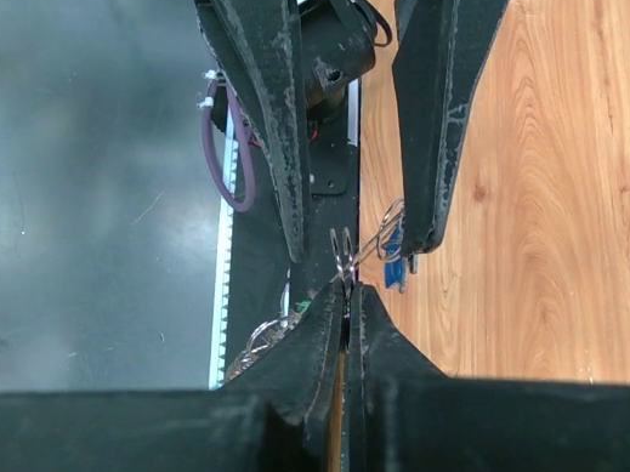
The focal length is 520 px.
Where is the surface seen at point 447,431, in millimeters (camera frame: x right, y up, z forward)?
(8, -12, 32)

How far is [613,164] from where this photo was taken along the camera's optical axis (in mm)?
489

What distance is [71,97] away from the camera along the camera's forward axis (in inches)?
21.04

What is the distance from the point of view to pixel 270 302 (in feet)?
1.575

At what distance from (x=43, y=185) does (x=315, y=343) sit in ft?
1.644

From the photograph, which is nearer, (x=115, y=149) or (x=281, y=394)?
(x=281, y=394)

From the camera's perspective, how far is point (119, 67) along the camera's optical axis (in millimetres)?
538

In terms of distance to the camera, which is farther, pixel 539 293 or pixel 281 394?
pixel 539 293

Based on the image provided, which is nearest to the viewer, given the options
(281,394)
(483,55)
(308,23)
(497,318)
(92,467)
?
(92,467)

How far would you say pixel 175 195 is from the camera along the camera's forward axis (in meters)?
0.507

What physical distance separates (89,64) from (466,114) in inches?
20.70

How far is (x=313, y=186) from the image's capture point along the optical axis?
1.628ft

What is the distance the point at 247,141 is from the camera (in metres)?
0.511

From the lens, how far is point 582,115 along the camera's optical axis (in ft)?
1.642

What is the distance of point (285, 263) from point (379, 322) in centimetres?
38.0

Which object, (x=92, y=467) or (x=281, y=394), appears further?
(x=281, y=394)

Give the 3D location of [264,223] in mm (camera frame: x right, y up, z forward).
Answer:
(-47, 11, 496)

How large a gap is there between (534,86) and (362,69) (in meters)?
0.218

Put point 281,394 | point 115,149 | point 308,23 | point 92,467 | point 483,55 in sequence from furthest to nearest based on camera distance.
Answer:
point 115,149
point 308,23
point 483,55
point 281,394
point 92,467

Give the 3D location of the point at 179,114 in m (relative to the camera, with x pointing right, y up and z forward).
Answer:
(-0.134, 0.120, 0.523)

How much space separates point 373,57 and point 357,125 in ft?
0.401

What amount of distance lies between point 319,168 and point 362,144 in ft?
0.160

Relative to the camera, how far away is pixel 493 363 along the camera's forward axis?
46.1 centimetres
